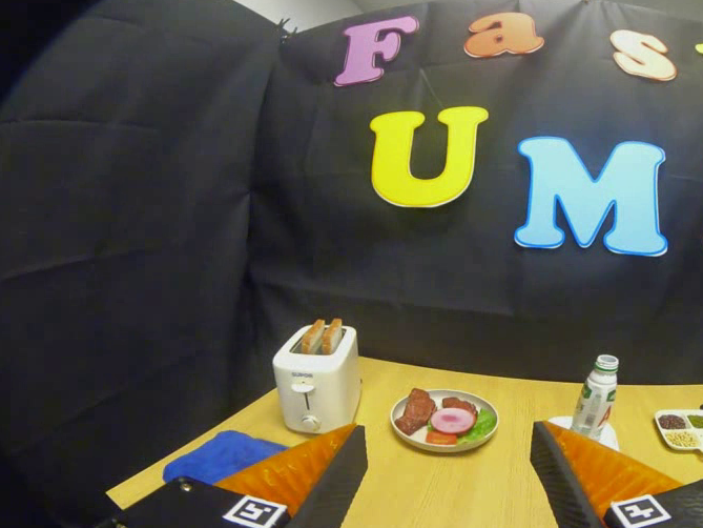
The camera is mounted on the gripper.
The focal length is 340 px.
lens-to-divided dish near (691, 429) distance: 31.7 cm.
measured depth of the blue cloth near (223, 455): 39.8 cm.
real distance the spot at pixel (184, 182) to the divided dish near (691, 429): 136.3 cm.
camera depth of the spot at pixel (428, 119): 75.6 cm.
